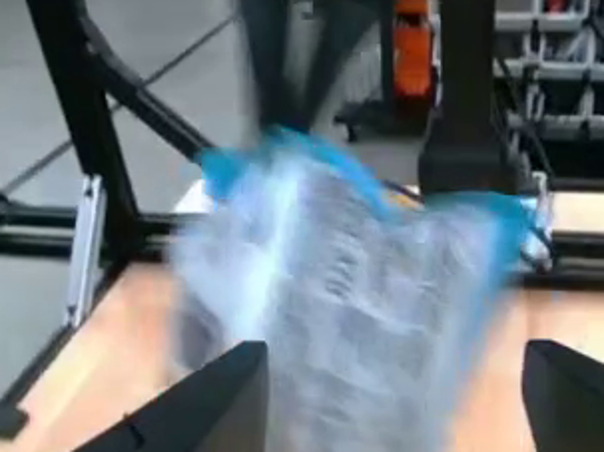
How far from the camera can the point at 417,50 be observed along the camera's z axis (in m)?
2.751

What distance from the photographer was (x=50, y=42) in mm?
588

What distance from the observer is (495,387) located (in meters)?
0.504

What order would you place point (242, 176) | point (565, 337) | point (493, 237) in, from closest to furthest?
point (493, 237) < point (242, 176) < point (565, 337)

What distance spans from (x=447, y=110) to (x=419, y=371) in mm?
393

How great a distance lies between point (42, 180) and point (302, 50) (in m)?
2.875

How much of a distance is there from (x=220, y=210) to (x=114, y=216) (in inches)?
20.75

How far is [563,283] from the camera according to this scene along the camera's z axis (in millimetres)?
591

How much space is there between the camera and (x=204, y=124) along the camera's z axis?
307.5 cm

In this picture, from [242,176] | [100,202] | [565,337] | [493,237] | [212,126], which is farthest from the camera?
[212,126]

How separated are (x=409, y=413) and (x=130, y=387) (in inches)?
16.82

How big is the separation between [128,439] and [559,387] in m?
0.059

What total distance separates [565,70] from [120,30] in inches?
134.44

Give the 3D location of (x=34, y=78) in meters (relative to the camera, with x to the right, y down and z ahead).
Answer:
(-1.561, -0.861, 3.879)

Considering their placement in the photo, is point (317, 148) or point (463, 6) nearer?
point (317, 148)

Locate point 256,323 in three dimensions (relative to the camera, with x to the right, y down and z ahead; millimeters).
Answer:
(-12, 27, 178)

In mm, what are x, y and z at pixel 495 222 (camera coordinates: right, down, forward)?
(49, -1, 161)

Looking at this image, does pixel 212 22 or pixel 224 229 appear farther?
pixel 212 22

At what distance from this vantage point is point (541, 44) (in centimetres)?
202.8

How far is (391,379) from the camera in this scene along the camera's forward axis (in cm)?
17.2

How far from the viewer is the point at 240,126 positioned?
9.916 ft

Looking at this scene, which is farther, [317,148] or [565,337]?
[565,337]

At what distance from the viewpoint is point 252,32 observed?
17.3 cm
